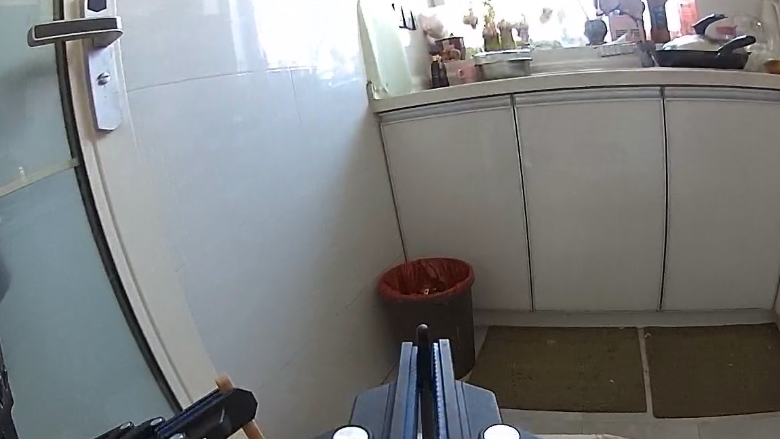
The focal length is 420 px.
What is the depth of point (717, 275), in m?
0.993
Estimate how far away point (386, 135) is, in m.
1.194
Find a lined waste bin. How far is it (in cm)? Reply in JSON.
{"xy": [441, 296], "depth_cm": 102.4}
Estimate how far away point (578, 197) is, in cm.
106.7
